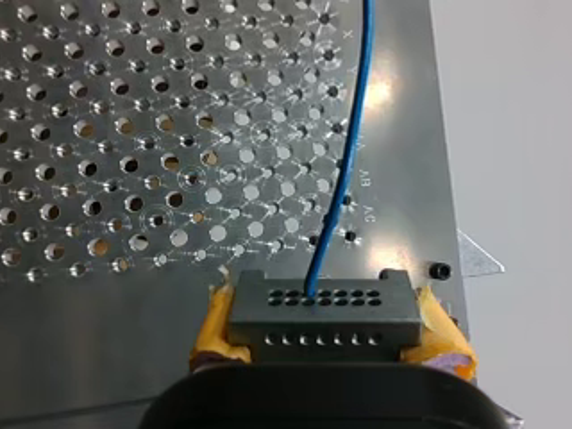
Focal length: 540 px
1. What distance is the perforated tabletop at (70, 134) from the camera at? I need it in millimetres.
279 millimetres.
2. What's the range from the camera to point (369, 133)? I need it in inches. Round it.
12 inches.
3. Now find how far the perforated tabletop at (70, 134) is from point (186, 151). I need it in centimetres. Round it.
6 centimetres.
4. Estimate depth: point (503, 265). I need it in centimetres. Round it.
32 centimetres.
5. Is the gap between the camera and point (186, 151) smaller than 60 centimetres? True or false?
True.
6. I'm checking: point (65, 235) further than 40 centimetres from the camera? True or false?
False.
